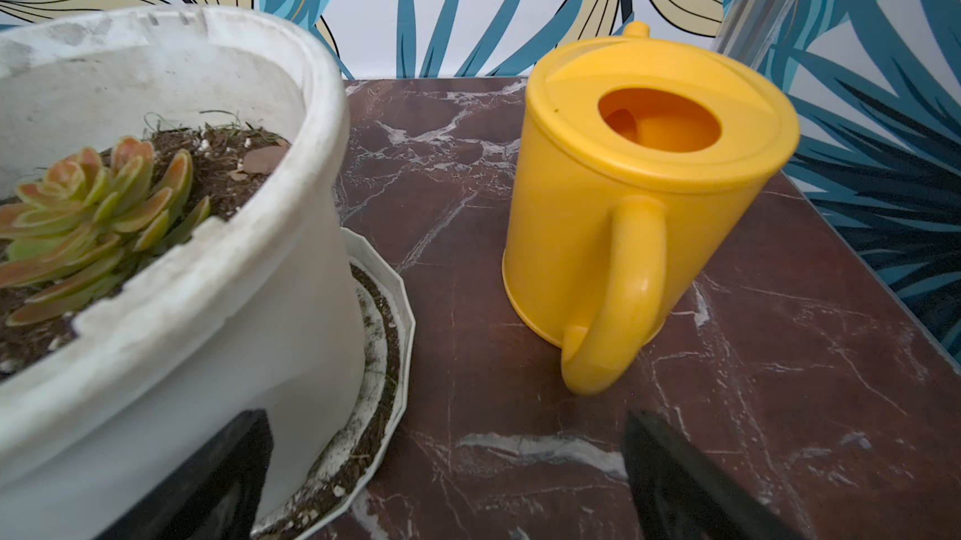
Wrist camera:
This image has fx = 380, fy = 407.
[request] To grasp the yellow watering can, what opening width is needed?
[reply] Just about 85 millimeters.
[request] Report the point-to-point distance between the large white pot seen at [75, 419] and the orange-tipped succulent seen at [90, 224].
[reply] roughly 82 millimeters
